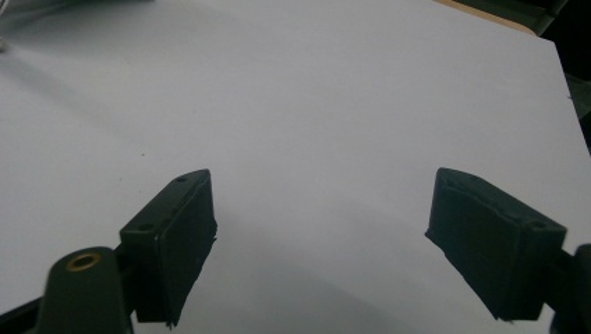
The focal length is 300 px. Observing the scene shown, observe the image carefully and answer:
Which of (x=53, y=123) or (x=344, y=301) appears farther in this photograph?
(x=53, y=123)

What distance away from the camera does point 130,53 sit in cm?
20.0

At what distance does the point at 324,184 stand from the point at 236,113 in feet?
0.226

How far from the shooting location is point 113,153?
0.149 m

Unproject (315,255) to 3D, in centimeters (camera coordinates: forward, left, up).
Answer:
(13.5, -0.9, -3.9)

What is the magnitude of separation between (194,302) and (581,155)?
0.286m

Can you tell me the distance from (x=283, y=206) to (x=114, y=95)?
118 millimetres

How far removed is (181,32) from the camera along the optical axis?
0.227 meters

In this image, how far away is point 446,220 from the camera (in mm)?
88

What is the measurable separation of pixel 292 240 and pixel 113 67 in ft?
0.513

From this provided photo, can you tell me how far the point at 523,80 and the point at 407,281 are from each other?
267 millimetres

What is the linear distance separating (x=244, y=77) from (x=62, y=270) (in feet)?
0.558

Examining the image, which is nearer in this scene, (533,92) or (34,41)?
(34,41)

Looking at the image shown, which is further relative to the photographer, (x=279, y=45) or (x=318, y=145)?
(x=279, y=45)

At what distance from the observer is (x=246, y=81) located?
0.204m

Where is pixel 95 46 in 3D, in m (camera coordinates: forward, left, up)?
(0.199, 0.132, 0.080)

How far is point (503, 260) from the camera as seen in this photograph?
0.068 metres

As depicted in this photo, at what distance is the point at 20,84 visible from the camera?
166mm

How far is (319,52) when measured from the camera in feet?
0.808

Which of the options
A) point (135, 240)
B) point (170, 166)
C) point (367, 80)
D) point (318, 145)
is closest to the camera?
point (135, 240)

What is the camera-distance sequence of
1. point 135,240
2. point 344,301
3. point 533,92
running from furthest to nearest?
point 533,92 → point 344,301 → point 135,240

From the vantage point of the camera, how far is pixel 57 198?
0.129m

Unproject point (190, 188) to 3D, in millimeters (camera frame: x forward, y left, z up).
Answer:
(83, 29, -6)
